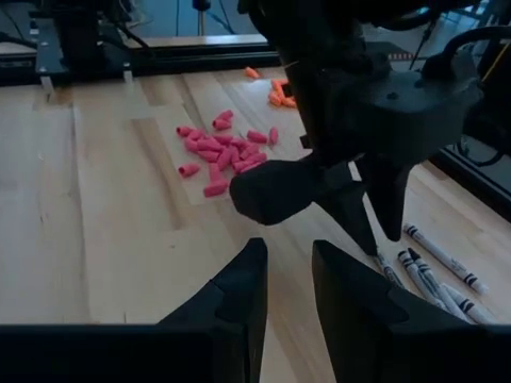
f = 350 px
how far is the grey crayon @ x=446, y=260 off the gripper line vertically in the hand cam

down by 9.9 cm

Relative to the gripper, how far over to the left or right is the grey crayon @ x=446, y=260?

right by 14.6 cm

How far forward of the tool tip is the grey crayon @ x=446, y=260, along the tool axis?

~15.8 cm

